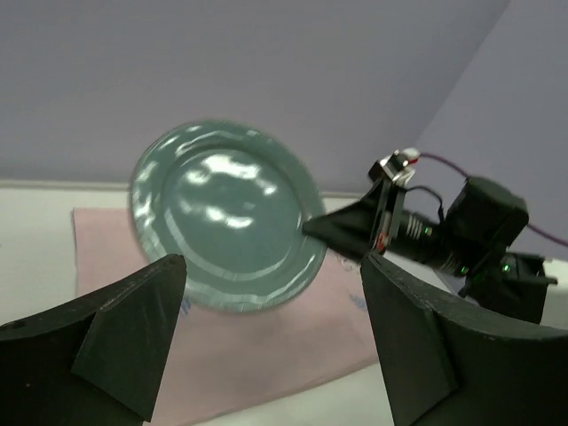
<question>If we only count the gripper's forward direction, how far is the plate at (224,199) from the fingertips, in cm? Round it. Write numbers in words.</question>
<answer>Seventeen centimetres.</answer>
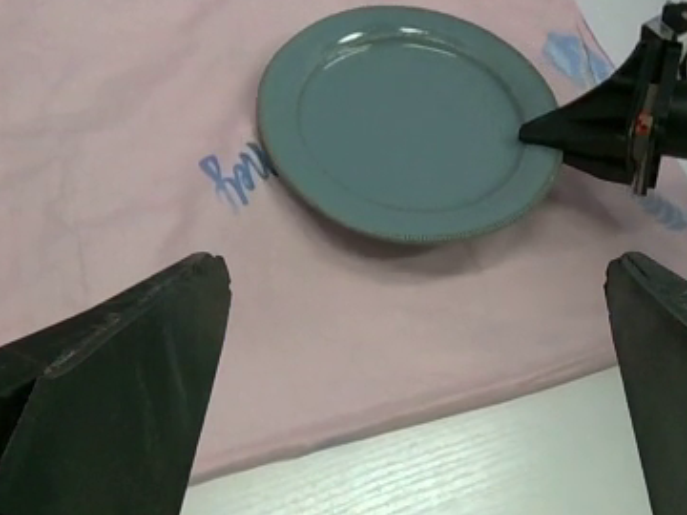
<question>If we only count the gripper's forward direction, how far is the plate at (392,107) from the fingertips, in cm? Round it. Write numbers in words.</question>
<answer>Thirty-one centimetres.</answer>
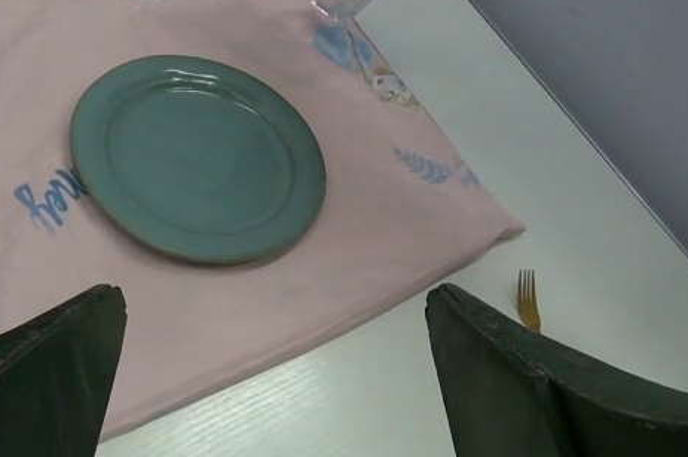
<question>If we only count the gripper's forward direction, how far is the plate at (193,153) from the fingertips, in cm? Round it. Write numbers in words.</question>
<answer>Twenty-eight centimetres.</answer>
